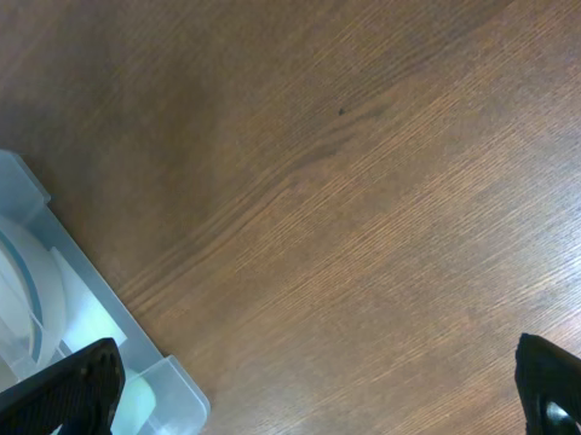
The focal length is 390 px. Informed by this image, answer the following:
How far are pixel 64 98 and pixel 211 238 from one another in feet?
0.674

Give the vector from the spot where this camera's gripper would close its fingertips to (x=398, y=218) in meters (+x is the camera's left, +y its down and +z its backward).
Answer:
(-0.085, -0.034, -0.227)

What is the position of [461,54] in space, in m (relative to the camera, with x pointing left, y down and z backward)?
(-0.131, -0.125, -0.292)

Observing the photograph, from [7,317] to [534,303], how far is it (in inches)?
15.82

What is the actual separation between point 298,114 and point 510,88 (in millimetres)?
166

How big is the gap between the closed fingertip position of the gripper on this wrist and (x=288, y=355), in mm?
288

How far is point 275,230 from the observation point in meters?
0.353

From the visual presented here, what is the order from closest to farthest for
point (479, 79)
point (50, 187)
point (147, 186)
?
point (479, 79)
point (147, 186)
point (50, 187)

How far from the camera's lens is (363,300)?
13.34 inches

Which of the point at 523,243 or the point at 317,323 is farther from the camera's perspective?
the point at 317,323

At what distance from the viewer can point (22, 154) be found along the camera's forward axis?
0.422 m

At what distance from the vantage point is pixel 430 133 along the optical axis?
1.004 feet

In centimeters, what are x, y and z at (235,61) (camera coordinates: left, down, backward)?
(4.7, -13.6, -34.4)

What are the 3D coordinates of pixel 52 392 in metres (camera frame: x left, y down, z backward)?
(0.043, 0.032, -0.074)

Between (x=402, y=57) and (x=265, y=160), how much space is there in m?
0.140

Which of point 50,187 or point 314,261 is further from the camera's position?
point 50,187

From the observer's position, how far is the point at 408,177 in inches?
12.40

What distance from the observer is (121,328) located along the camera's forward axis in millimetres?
409

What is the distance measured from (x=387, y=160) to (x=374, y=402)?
21.6 centimetres

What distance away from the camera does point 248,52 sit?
1.112ft

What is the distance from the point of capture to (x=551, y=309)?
297 mm

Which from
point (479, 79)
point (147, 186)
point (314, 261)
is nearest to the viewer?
point (479, 79)

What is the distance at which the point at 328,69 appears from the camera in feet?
1.056

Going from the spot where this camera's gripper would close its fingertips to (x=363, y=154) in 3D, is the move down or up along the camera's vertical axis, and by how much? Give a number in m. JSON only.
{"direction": "up", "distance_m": 0.087}

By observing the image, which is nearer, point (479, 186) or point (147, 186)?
point (479, 186)

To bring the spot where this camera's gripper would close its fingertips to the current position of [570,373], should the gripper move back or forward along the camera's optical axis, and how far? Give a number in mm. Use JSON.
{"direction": "back", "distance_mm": 23}

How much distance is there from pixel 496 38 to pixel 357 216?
17.2 cm
